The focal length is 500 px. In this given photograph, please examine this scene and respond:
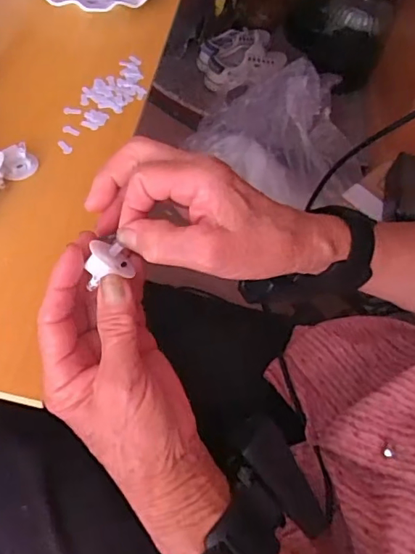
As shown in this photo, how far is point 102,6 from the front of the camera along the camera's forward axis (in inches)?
20.29

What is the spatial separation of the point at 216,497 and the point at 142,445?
0.058m

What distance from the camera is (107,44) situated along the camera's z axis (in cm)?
50.2

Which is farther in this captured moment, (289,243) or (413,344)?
(413,344)

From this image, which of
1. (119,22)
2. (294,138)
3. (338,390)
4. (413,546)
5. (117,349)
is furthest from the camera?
(294,138)

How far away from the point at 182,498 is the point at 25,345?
0.136 metres

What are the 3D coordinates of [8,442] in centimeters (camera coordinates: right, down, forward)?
(-14.3, 11.5, 37.1)

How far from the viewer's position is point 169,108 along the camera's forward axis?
117.1 cm

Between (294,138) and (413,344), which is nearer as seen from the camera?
(413,344)

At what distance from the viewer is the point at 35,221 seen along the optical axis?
0.384 meters

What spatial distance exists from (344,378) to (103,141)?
0.298 metres

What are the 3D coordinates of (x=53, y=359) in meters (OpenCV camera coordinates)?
(-0.090, 0.046, 0.295)

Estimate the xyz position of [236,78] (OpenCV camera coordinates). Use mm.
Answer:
(73, -492, 1178)

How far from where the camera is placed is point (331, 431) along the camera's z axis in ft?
1.356

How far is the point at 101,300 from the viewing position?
0.294m

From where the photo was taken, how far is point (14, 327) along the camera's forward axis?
0.343 meters

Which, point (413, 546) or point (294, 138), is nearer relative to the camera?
point (413, 546)

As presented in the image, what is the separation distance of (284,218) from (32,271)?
19.0 cm

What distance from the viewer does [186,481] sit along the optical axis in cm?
30.3

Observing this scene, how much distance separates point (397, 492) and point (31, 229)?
30.8 centimetres

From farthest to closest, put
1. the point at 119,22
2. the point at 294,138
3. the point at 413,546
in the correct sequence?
the point at 294,138, the point at 119,22, the point at 413,546

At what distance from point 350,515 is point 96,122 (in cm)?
36.4

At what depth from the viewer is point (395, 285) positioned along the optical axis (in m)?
0.367
